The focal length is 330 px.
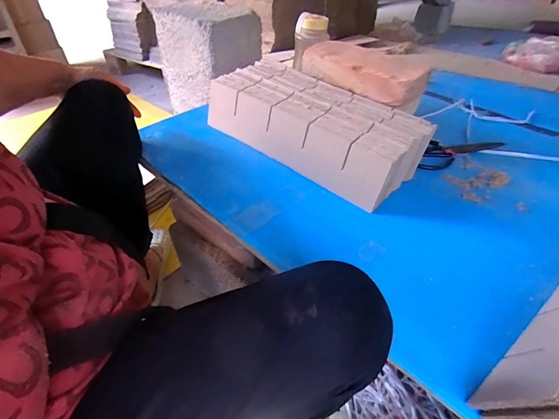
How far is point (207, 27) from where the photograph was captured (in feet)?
2.632

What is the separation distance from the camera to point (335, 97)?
2.165ft

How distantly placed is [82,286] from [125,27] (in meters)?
1.756

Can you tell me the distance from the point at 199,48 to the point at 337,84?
1.277 feet

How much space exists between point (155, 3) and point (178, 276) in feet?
4.334

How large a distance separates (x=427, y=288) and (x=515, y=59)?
1014mm

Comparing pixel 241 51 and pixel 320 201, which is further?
pixel 241 51

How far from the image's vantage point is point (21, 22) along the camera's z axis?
5.375 ft

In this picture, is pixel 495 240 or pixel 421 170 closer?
pixel 495 240

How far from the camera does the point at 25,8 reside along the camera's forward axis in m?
1.649

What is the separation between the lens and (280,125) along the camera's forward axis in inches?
24.86

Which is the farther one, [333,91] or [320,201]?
[333,91]

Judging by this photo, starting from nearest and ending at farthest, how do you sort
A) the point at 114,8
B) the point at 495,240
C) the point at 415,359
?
the point at 415,359 → the point at 495,240 → the point at 114,8

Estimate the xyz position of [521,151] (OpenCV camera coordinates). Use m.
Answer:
(0.516, -0.123, 0.710)

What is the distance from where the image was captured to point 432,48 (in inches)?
48.59

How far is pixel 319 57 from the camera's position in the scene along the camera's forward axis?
683 millimetres

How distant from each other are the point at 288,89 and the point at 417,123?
256mm

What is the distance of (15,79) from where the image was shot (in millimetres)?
453

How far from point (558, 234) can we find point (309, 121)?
17.55 inches

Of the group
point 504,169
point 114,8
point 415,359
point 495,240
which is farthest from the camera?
point 114,8

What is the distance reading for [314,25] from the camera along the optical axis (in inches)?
29.99

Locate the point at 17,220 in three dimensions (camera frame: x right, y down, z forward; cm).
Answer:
(-19.9, 0.8, 25.2)

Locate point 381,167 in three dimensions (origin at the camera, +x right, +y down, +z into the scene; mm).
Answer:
(161, -67, 527)
